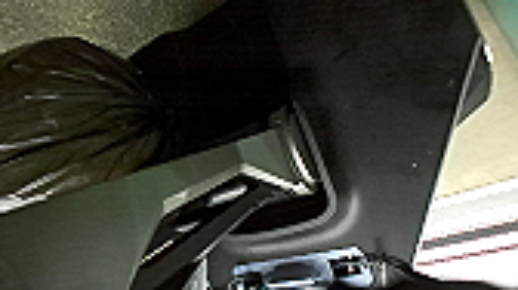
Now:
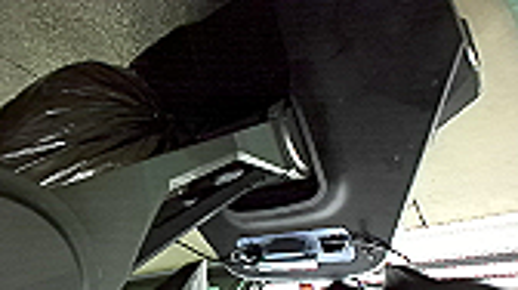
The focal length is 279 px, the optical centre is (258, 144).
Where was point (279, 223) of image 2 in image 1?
[282, 246]
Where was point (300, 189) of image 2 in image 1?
[308, 206]
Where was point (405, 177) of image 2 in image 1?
[425, 185]
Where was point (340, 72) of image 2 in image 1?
[345, 75]
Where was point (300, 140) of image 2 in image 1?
[306, 150]
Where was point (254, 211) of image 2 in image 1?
[253, 234]
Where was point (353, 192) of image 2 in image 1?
[366, 208]
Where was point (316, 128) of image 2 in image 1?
[321, 136]
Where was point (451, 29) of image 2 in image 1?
[465, 24]
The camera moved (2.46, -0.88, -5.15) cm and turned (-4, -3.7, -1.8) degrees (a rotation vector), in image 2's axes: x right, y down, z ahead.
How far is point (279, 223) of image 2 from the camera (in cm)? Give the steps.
Same point in image 1: (282, 246)
Lens distortion: small
Corrected for the turn = (282, 246) rotated by (4, 3.7, 1.8) degrees = (297, 226)
Parallax in x = 297 - 279 = 18 px
Pixels from centre = 297 - 258 = 39 px
Depth = (focal length × move right - pixels from centre × move ahead) / parallax = (279 × 2.46 - 39 × (-5.15)) / 18 = (686.34 - (-200.85)) / 18 = 887.19 / 18 = 49.3 cm
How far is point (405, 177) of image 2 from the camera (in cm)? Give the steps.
Same point in image 1: (425, 185)
Lens distortion: small
Corrected for the turn = (425, 185) rotated by (4, 3.7, 1.8) degrees = (448, 172)
Parallax in x = 448 - 405 = 43 px
Pixels from centre = 448 - 258 = 190 px
Depth = (focal length × move right - pixels from centre × move ahead) / parallax = (279 × 2.46 - 190 × (-5.15)) / 43 = (686.34 - (-978.5)) / 43 = 1664.84 / 43 = 38.7 cm
